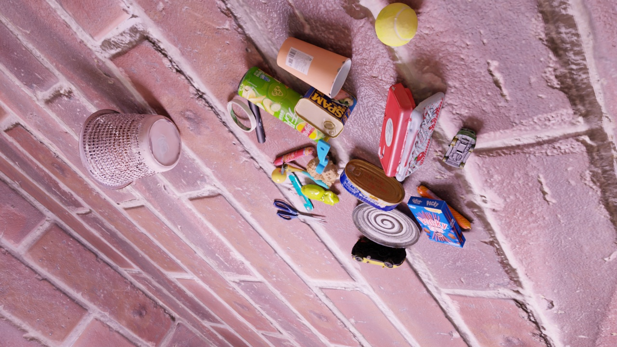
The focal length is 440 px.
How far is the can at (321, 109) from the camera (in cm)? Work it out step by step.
Edges: (299, 99), (342, 129)
Real size across the line of sight ≈ 10.4 cm
Apparent size = sqrt((342 - 299)^2 + (129 - 99)^2) = 52 px
Depth = focal length * real size / apparent size = 440 * 10.4 / 52 = 88.0 cm
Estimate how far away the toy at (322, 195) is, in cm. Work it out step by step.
Edges: (300, 188), (339, 199)
Real size across the line of sight ≈ 10.4 cm
Apparent size = sqrt((339 - 300)^2 + (199 - 188)^2) = 41 px
Depth = focal length * real size / apparent size = 440 * 10.4 / 41 = 111.6 cm
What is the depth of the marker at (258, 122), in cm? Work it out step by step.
Edges: (253, 103), (263, 143)
Real size across the line of sight ≈ 9.8 cm
Apparent size = sqrt((263 - 253)^2 + (143 - 103)^2) = 41 px
Depth = focal length * real size / apparent size = 440 * 9.8 / 41 = 105.2 cm
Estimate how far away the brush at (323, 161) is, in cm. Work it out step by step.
Edges: (328, 143), (312, 179)
Real size across the line of sight ≈ 8.7 cm
Apparent size = sqrt((328 - 312)^2 + (179 - 143)^2) = 39 px
Depth = focal length * real size / apparent size = 440 * 8.7 / 39 = 98.2 cm
